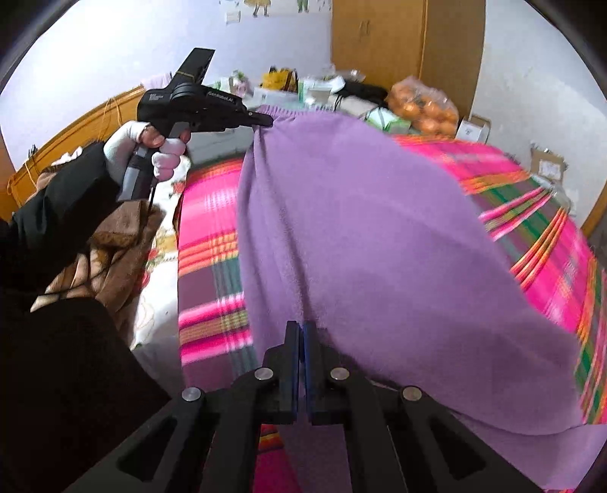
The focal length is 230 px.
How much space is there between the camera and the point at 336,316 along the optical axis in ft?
0.455

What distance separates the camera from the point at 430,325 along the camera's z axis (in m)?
0.129

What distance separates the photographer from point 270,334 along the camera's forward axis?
0.137m

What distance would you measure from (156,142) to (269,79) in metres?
1.241

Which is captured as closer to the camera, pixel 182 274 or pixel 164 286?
pixel 182 274

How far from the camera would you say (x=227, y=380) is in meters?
0.125

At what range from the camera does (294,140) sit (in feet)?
0.875

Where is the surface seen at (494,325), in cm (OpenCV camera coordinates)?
(14.0, 4.3, 12.1)

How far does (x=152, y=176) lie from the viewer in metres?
0.215

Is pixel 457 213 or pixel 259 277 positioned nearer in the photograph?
pixel 259 277

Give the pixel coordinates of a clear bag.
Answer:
(423, 106)

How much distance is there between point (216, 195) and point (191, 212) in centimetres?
3.4

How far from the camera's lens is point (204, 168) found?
28.4 cm

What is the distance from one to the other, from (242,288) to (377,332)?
93mm

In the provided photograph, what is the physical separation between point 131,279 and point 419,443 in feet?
2.182

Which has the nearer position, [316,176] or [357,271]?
[357,271]

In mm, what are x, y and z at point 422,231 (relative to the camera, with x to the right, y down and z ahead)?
(101, -29, 174)

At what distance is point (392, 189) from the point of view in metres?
0.204
